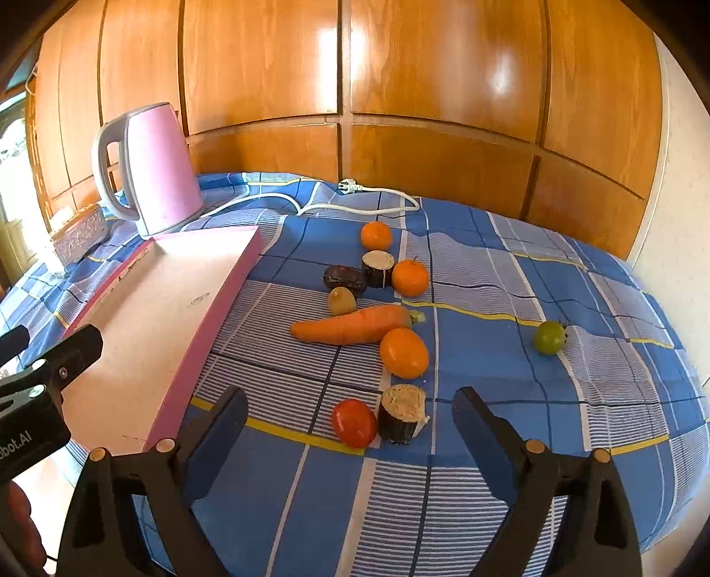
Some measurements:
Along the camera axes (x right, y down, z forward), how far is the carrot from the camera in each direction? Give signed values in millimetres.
(13, 12, 208)
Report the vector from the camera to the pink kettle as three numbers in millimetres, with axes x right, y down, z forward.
(-307, -211, 324)
